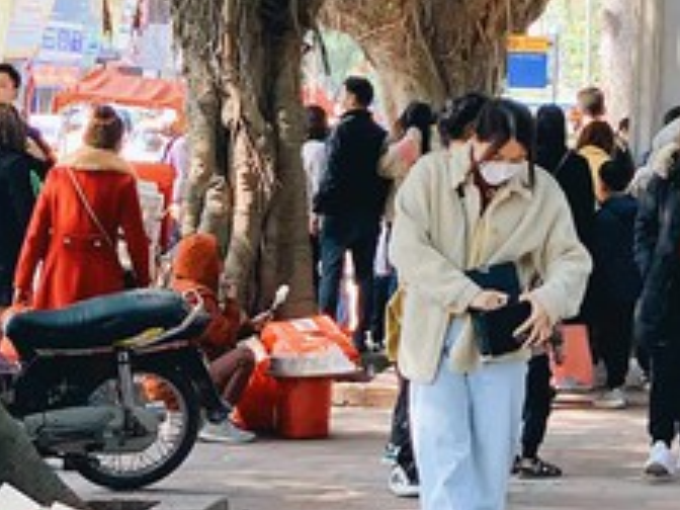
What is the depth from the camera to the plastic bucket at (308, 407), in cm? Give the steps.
Opposite edges: (304, 375), (304, 440)
Real size parallel to the image plane ≈ 32.7 cm
Size in pixels = 440 − 375 = 65 px
Focal length ≈ 2770 px
Depth = focal length × real size ÷ size in pixels = 2770 × 32.7 ÷ 65 = 1393.5 cm
